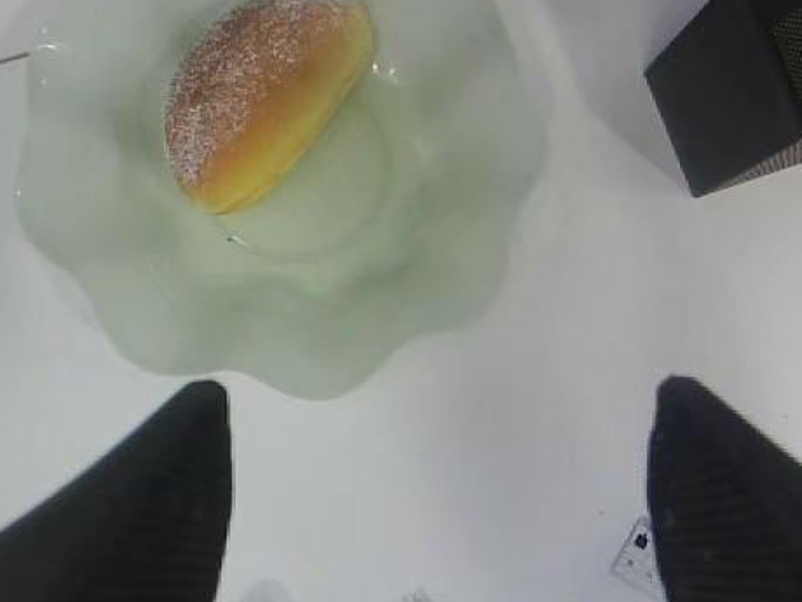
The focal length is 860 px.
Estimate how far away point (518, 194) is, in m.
0.37
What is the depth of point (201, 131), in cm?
35.7
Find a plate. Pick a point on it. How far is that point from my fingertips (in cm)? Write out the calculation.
Where the fingertips would meet: pixel (442, 439), depth ≈ 12.0 cm
Plate: pixel (131, 297), depth ≈ 35.5 cm
Forward = object depth − fingertip depth = 35.5 − 12.0 = 23.5 cm
Right of the fingertips ≈ -12.4 cm
Down from the fingertips ≈ 0.3 cm
Straight-line distance = √(forward² + right² + down²) = √(23.5² + (-12.4)² + 0.3²) = 26.6 cm
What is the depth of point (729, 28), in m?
0.35
